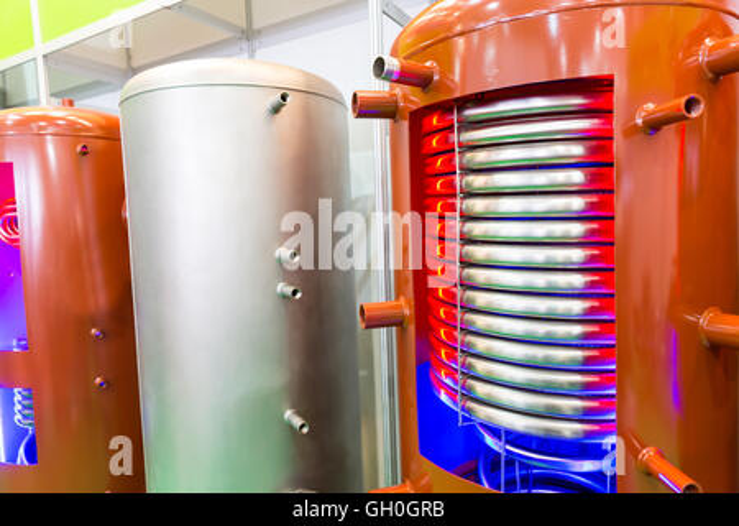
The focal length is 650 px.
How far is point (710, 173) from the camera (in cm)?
121.3
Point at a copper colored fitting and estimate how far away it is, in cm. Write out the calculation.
Pixel: (669, 112)
Endpoints: (636, 120), (705, 104)
Apparent span = sqrt((705 - 636)^2 + (120 - 104)^2) = 71 px
Real span ≈ 11.9 cm
Distance from the camera = focal length * real span / apparent span = 650 * 11.9 / 71 = 108.9 cm
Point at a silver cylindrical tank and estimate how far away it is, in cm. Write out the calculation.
Pixel: (240, 280)
Endpoints: (220, 59), (260, 490)
Apparent span = sqrt((260 - 220)^2 + (490 - 59)^2) = 433 px
Real span ≈ 111.4 cm
Distance from the camera = focal length * real span / apparent span = 650 * 111.4 / 433 = 167.2 cm
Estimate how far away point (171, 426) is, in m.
1.713
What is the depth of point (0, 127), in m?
2.069
